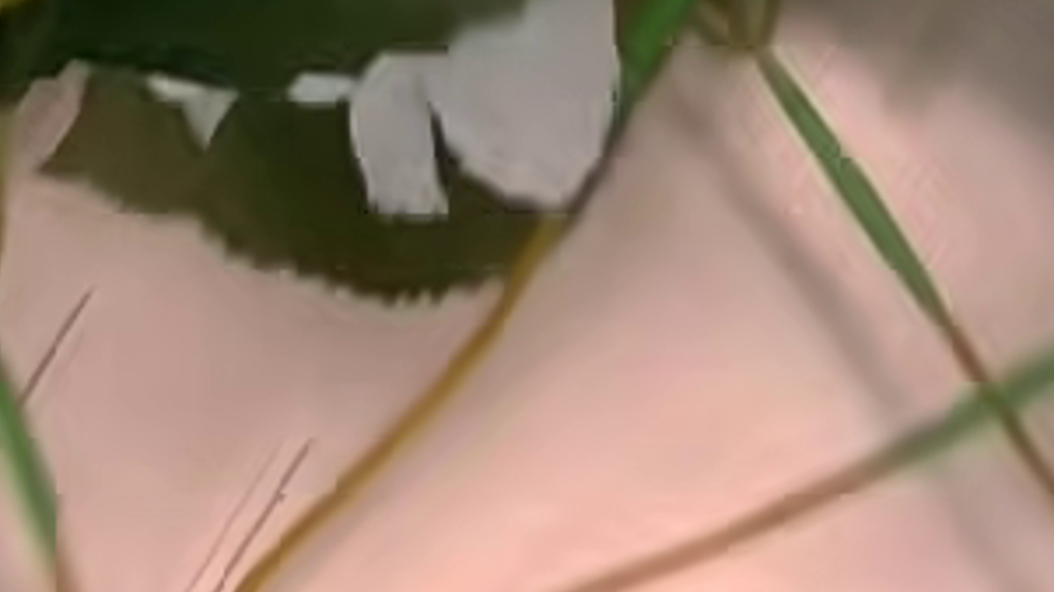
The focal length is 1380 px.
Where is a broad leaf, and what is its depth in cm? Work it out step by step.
Position in the image: (264, 180)
Edge pixels: (84, 98), (499, 270)
Apparent size = sqrt((499 - 84)**2 + (270 - 98)**2) = 449 px
True size ~ 8.4 cm
Depth = focal length * true size / apparent size = 1380 * 8.4 / 449 = 25.8 cm
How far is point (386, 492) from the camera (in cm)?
24.8
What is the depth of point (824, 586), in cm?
23.7
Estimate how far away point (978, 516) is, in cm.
23.4
